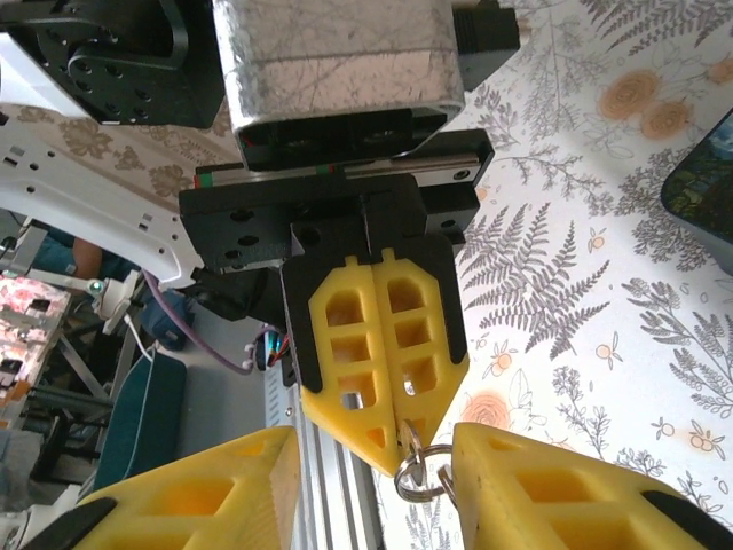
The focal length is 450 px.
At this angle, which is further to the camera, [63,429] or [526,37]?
[63,429]

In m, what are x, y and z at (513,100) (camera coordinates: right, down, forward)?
(0.133, -0.161, 0.411)

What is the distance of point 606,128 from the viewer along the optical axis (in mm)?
321

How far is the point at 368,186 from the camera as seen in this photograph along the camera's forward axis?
0.13 m

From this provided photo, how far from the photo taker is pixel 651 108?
0.984 ft

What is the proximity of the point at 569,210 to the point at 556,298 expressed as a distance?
6.7 cm

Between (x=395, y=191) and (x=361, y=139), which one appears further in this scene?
(x=395, y=191)

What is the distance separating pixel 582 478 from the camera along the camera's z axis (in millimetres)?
69

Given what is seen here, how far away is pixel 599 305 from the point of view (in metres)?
0.27

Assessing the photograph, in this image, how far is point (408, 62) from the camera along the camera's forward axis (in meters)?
0.07

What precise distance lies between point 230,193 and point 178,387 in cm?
70.7

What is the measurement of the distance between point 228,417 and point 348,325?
535mm

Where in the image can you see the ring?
[418, 479]

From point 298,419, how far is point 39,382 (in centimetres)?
367.6

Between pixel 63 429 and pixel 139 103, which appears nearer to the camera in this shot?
pixel 139 103

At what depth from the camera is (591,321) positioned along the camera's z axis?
274 mm

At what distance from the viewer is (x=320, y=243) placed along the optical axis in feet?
0.42

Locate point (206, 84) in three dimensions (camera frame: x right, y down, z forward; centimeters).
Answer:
(-7.1, -8.2, 19.2)
